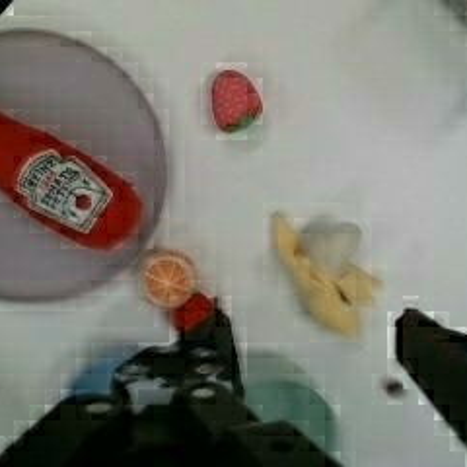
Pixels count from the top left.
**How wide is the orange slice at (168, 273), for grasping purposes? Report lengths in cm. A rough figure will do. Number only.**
5

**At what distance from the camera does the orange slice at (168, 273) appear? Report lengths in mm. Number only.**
544

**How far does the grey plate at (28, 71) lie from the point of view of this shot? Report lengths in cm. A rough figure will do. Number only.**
56

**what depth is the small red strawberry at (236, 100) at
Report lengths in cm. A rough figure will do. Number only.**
55

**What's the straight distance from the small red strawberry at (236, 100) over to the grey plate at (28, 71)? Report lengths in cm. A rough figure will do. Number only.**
19

